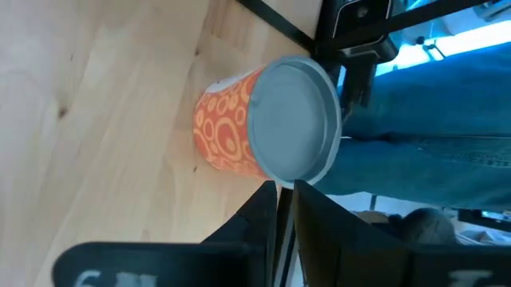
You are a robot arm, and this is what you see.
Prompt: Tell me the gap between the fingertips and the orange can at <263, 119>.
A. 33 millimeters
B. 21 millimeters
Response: A

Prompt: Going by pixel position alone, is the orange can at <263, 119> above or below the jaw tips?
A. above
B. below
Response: A

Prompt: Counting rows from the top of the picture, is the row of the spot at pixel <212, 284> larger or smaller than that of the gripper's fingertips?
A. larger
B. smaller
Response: A

